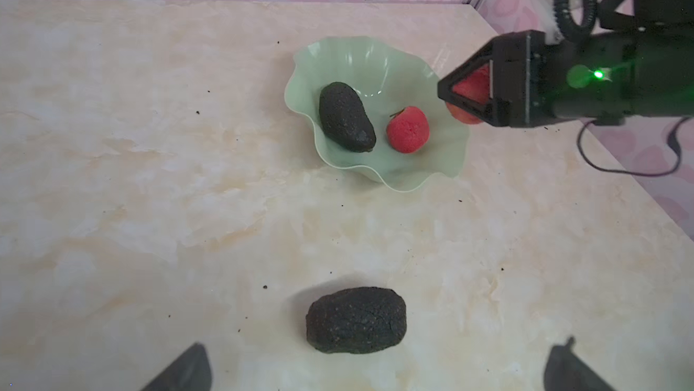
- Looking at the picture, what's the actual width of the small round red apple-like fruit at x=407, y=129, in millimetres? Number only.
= 55
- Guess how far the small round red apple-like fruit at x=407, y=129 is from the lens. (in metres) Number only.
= 0.432
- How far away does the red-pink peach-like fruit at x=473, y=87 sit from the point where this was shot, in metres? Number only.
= 0.314
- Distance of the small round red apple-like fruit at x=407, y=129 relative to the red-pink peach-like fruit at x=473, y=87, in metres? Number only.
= 0.130
